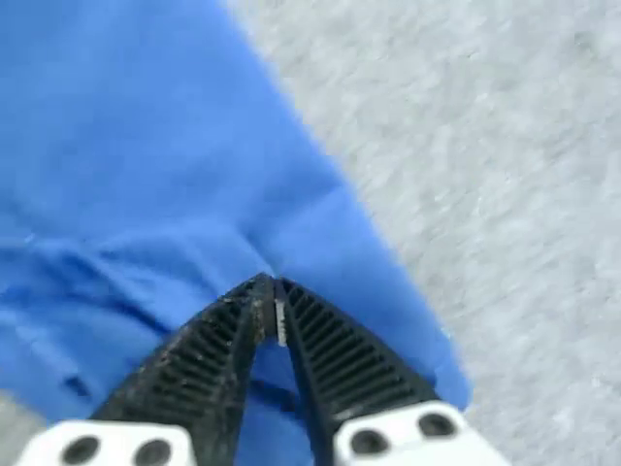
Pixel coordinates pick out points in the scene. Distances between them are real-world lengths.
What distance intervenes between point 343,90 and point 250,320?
0.334 ft

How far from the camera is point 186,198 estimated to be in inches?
5.65

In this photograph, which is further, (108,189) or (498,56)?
(498,56)

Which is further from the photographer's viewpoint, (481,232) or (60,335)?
(481,232)

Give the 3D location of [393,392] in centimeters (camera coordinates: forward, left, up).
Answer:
(8.7, -1.7, -3.3)

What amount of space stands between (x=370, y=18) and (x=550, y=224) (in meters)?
0.132

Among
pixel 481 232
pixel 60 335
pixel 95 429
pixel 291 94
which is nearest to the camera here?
pixel 95 429

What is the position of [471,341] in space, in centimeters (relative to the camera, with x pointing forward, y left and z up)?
(21.0, -7.9, -5.4)

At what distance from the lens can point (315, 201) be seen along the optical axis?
0.152 metres

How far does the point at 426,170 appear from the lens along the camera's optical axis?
190 mm

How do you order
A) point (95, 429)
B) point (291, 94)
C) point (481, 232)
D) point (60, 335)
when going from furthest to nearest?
point (481, 232), point (291, 94), point (60, 335), point (95, 429)

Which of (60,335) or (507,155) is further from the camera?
(507,155)

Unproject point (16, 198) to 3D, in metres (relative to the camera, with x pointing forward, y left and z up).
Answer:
(0.131, 0.085, 0.008)

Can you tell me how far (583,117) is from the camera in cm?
21.7

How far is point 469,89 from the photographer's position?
0.193 m

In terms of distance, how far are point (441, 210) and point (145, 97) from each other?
0.421 feet

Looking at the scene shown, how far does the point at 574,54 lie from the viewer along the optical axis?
210 millimetres

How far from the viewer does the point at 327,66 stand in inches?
6.71

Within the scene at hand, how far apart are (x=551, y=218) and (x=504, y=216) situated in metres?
0.030

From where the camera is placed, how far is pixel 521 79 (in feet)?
0.660

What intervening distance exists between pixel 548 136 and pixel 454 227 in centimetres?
6.6

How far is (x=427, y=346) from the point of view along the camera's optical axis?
0.157m

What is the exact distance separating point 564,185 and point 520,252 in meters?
0.041
